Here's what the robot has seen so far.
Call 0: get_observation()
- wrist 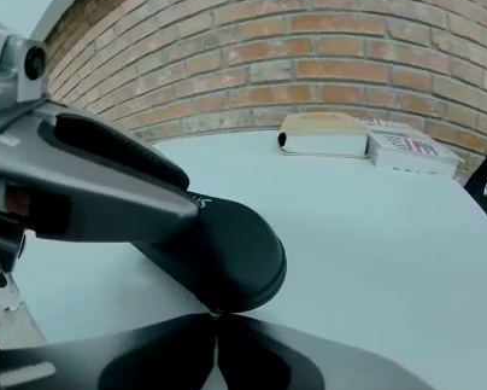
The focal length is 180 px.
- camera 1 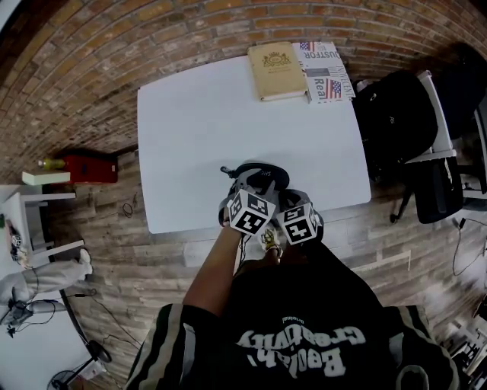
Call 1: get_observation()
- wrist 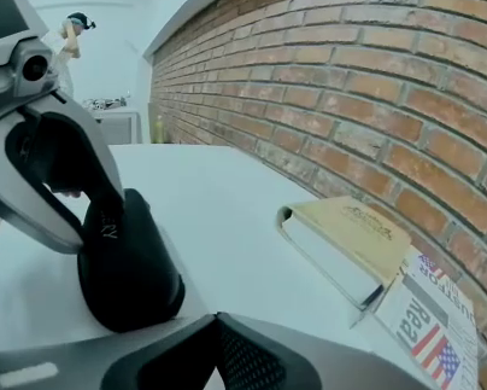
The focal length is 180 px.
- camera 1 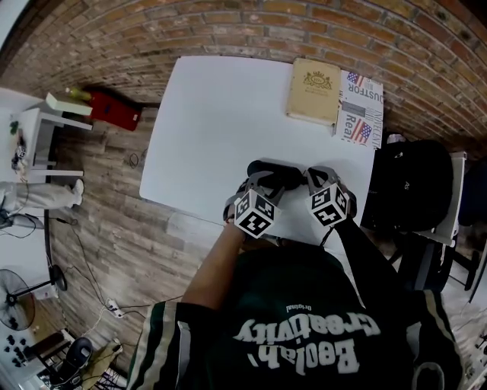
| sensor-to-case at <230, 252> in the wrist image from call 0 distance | 3.6 inches |
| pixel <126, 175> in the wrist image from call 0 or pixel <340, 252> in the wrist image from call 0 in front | Pixel <126, 175> in the wrist image from call 0 |
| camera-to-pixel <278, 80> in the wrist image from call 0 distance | 18.1 inches |
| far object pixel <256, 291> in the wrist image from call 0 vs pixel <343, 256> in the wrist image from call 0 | Pixel <343, 256> in the wrist image from call 0 |
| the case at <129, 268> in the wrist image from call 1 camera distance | 3.6 inches |
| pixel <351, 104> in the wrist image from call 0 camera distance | 17.1 inches |
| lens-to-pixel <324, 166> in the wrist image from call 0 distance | 11.3 inches |
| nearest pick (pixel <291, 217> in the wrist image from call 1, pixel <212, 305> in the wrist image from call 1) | Pixel <212, 305> in the wrist image from call 1 |
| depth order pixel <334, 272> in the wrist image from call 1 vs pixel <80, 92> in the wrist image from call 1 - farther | Pixel <80, 92> in the wrist image from call 1 |
